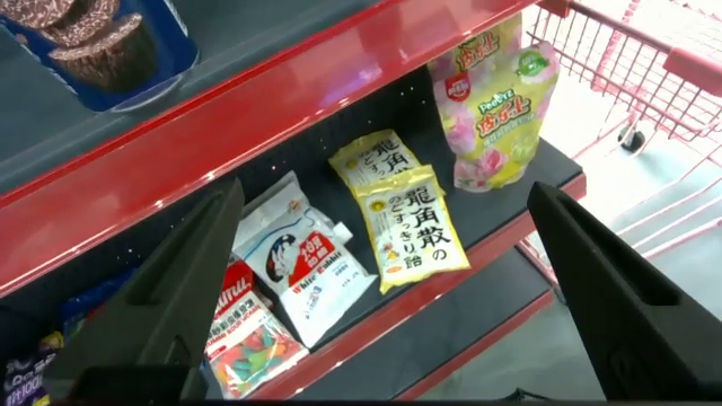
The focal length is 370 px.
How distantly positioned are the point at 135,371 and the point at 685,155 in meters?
1.46

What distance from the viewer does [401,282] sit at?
0.53 meters

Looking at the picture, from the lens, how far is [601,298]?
0.09m

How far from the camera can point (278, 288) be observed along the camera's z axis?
1.765ft

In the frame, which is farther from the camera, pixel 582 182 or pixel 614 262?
pixel 582 182

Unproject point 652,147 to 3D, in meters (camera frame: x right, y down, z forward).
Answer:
(0.897, -0.202, 1.135)

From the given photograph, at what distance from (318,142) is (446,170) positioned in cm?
22.6

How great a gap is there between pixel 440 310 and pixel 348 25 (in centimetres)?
80.6

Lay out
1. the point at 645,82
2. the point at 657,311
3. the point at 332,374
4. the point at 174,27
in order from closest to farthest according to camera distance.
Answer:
the point at 657,311
the point at 174,27
the point at 645,82
the point at 332,374

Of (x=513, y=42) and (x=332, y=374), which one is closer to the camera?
(x=513, y=42)

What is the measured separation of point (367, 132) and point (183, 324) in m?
0.64

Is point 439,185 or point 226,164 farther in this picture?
point 439,185

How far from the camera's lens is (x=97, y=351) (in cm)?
6.8

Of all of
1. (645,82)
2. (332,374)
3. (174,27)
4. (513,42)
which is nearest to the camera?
(174,27)

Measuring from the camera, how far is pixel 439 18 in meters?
0.21

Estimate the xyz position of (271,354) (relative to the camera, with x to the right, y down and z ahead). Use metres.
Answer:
(-0.122, 0.196, 0.513)

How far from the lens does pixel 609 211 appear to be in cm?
105.6

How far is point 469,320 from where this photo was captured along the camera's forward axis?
87.7 cm

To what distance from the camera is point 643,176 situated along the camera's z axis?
109.3 cm

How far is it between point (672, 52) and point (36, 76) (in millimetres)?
592

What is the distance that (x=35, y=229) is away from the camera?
6.95 inches

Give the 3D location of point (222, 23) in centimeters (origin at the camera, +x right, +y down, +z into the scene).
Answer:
(-7.7, -10.6, 20.7)

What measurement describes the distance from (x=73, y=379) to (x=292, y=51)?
0.557 feet
